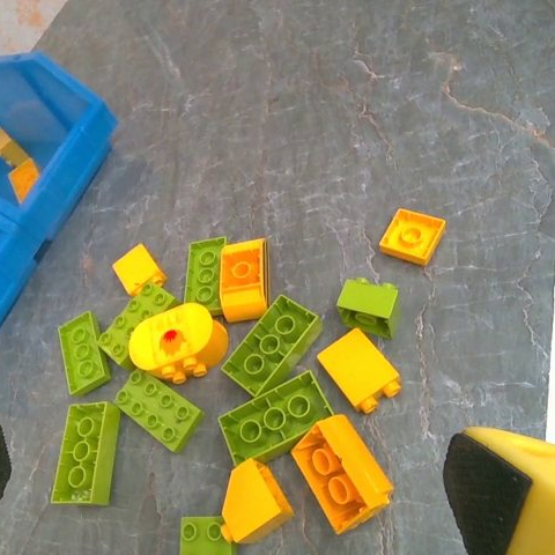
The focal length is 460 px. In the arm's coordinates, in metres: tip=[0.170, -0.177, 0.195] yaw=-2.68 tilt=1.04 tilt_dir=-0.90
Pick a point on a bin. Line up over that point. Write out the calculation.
Bin: at (78, 105)
Going straight down, the gripper lands at: (346, 513)
Gap right in the image ≈ -0.208 m
Gap up in the image ≈ 0.368 m
Image right, in the arm's axes = (cos(yaw), sin(yaw)) = (cos(-2.68), sin(-2.68)) = (-0.895, -0.445)
Image up, in the arm's axes = (-sin(yaw), cos(yaw)) = (0.445, -0.895)
Move = gap right · image right + gap up · image up = -0.208 · (-0.895, -0.445) + 0.368 · (0.445, -0.895) = (0.350, -0.237) m
Target = tip + move = (0.170, -0.177) + (0.350, -0.237) = (0.520, -0.414) m
Length of the move = √(0.350² + (-0.237)²) = 0.423 m
Already lined up (within 0.02 m)? 0.423 ≥ 0.02, so no
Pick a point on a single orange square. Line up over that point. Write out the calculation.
Single orange square: at (412, 235)
Going straight down, the gripper lands at: (346, 513)
Gap right in the image ≈ 0.065 m
Gap up in the image ≈ 0.164 m
Image right, in the arm's axes = (cos(yaw), sin(yaw)) = (cos(-2.68), sin(-2.68)) = (-0.895, -0.445)
Image up, in the arm's axes = (-sin(yaw), cos(yaw)) = (0.445, -0.895)
Move = gap right · image right + gap up · image up = 0.065 · (-0.895, -0.445) + 0.164 · (0.445, -0.895) = (0.015, -0.176) m
Target = tip + move = (0.170, -0.177) + (0.015, -0.176) = (0.185, -0.353) m
Length of the move = √(0.015² + (-0.176)²) = 0.177 m
Already lined up (within 0.02 m)? 0.177 ≥ 0.02, so no
